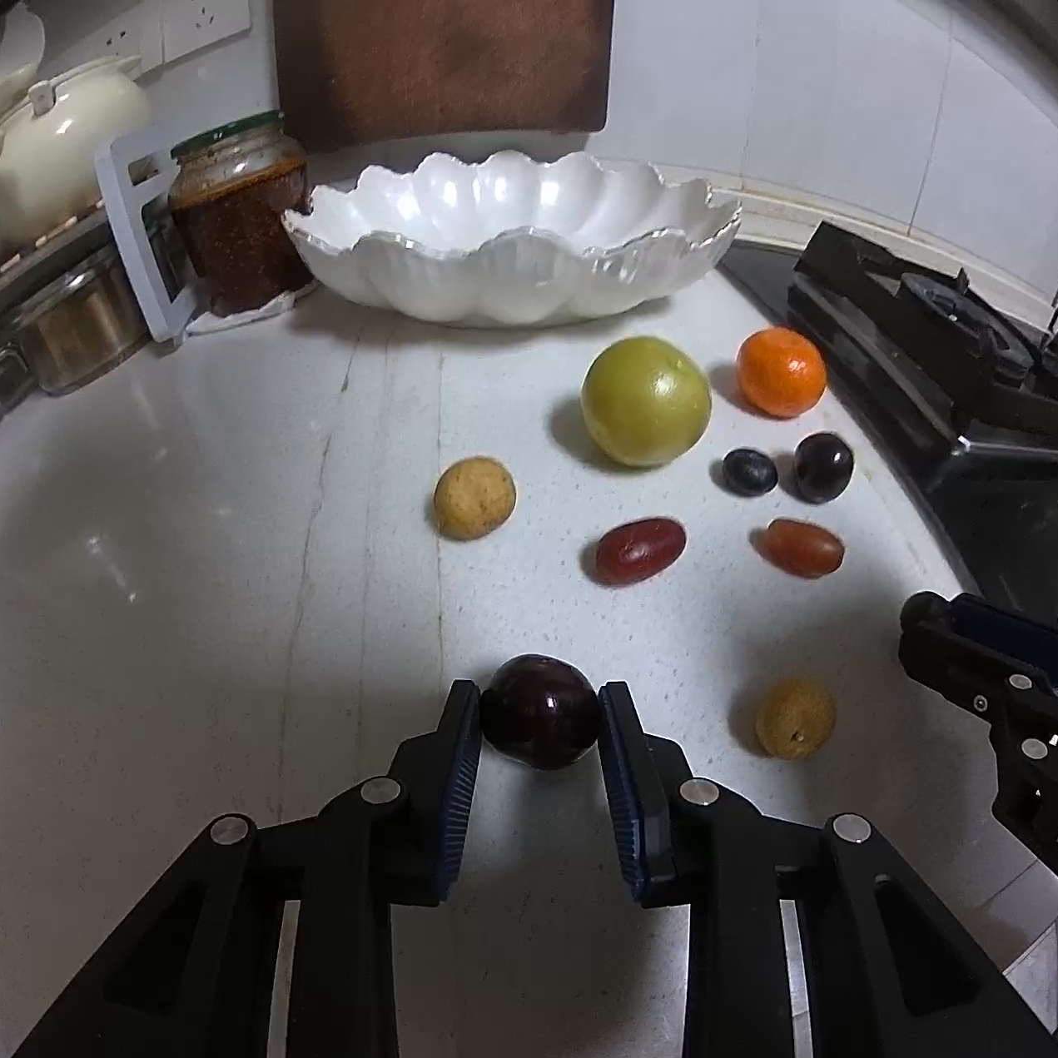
Should a gripper that must stay clear of the green apple avoid moving left from the jar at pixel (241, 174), as seen by the camera?
A: yes B: no
-> B
Which way, left or right, should the view swing so the shot moves off the green apple and onto the jar?
A: right B: left
-> B
Would it be incorrect to say the tan fruit at pixel (796, 719) sits farther from the lens than the jar?
A: no B: yes
-> B
Should the camera swing left or right to bring the tan fruit at pixel (796, 719) toward the centre of the view?
A: left B: right
-> B
